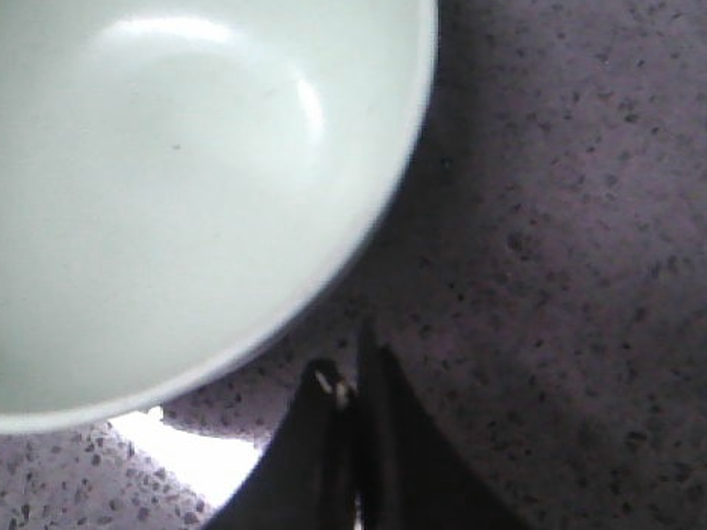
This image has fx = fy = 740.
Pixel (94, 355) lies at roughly 0.153 meters from the camera.
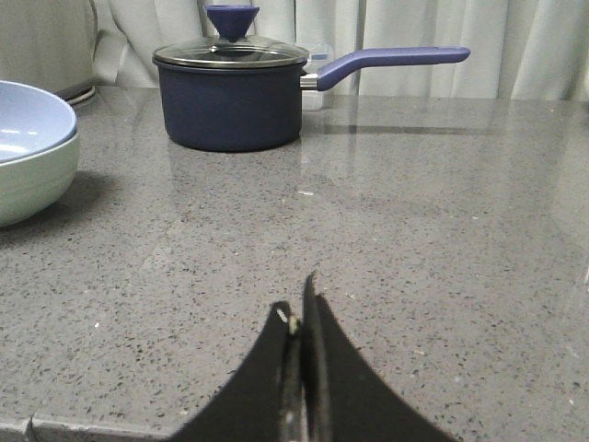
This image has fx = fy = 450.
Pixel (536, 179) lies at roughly 0.416 meters from the camera.
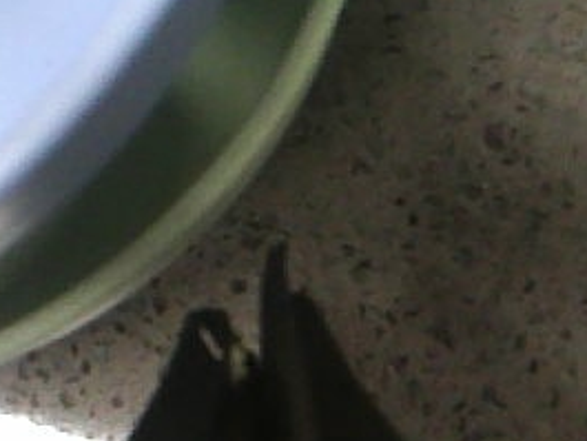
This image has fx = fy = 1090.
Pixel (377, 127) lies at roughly 0.169 meters from the camera.
